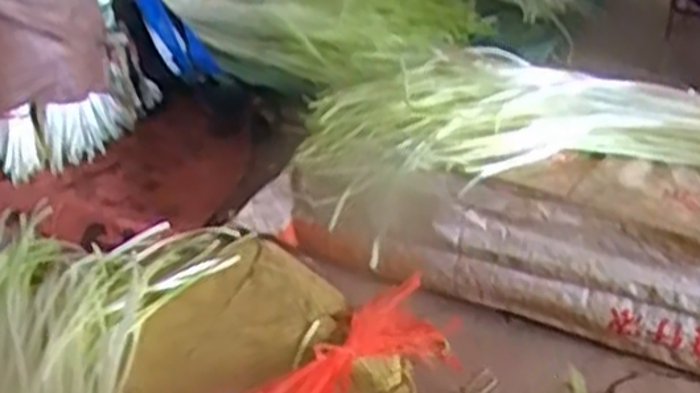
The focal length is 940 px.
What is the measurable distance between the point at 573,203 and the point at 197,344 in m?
0.416

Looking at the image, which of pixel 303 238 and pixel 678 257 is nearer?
pixel 678 257

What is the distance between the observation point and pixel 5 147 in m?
1.303

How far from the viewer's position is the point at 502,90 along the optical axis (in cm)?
106.3

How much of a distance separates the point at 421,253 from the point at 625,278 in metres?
0.215

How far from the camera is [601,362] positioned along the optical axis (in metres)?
1.008

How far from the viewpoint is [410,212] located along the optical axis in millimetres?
1002

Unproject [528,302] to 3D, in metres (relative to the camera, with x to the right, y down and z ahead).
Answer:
(0.196, 0.116, 1.021)

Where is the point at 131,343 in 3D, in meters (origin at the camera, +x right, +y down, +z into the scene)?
(-0.192, 0.130, 0.827)

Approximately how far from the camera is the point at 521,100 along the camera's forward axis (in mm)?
1055

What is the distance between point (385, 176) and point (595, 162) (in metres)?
0.237

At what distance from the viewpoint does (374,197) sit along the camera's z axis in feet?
3.576

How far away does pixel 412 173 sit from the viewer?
1017 mm

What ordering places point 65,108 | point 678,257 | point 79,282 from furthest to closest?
point 65,108 > point 678,257 > point 79,282

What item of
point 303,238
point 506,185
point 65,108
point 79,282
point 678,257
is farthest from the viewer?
point 65,108

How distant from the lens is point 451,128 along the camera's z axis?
41.03 inches

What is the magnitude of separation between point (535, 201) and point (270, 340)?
13.27 inches

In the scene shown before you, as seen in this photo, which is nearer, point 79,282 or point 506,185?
point 79,282

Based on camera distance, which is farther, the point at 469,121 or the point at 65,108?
the point at 65,108

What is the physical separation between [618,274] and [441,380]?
21.1 cm

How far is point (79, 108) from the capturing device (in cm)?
134.4

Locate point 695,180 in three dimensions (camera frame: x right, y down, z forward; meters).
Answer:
(0.384, -0.018, 1.037)

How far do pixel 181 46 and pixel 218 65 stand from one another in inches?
5.11
